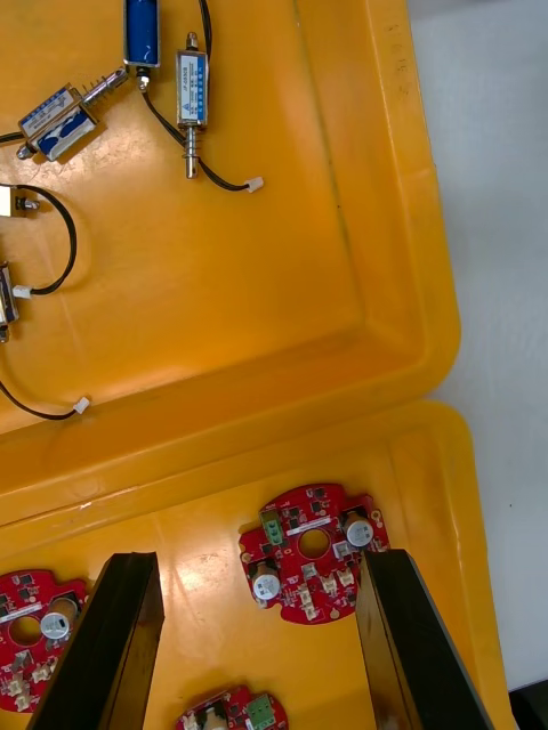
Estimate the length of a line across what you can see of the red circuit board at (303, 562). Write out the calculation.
Physical size ≈ 8.3 cm
Endpoints: (281, 605), (343, 489)
Size in pixels = √((343 - 281)² + (605 - 489)²) = 132 px
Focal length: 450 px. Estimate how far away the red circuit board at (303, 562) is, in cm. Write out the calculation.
Distance = focal length × physical size / size in pixels = 450 × 8.3 / 132 = 28.3 cm
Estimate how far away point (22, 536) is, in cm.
19.2
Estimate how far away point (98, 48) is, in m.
0.205
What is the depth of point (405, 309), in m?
0.197
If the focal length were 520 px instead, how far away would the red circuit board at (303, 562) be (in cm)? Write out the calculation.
Distance = focal length × physical size / size in pixels = 520 × 8.3 / 132 = 32.7 cm
